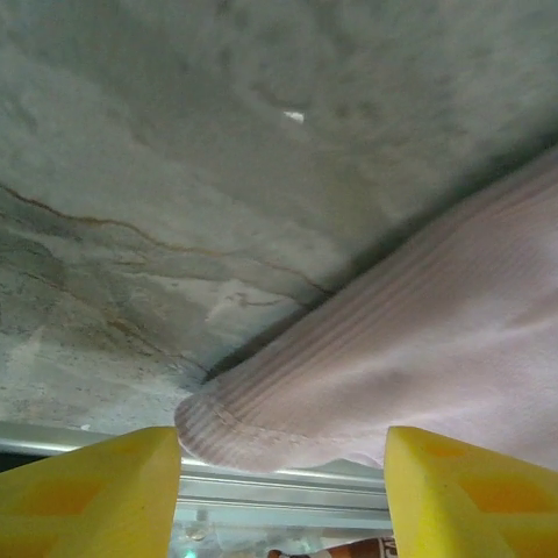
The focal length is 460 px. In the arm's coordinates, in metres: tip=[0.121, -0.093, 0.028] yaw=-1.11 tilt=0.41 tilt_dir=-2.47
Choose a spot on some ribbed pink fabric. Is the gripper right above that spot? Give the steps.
Ribbed pink fabric: at (493, 336)
Spot straight below the gripper: (278, 417)
Error right in the picture ≈ 0.043 m
Error up in the picture ≈ 0.018 m
Picture right, in the arm's axes = (cos(yaw), sin(yaw)) = (cos(-1.11), sin(-1.11)) = (0.445, -0.896)
Picture up, in the arm's axes = (-sin(yaw), cos(yaw)) = (0.896, 0.445)
Move = error right · picture right + error up · picture up = 0.043 · (0.445, -0.896) + 0.018 · (0.896, 0.445) = (0.035, -0.031) m
New position = tip + move = (0.121, -0.093) + (0.035, -0.031) = (0.156, -0.124) m
Distance to move = √(0.035² + (-0.031)²) = 0.047 m
Lined up (within 0.02 m)? 0.047 ≥ 0.02, so no
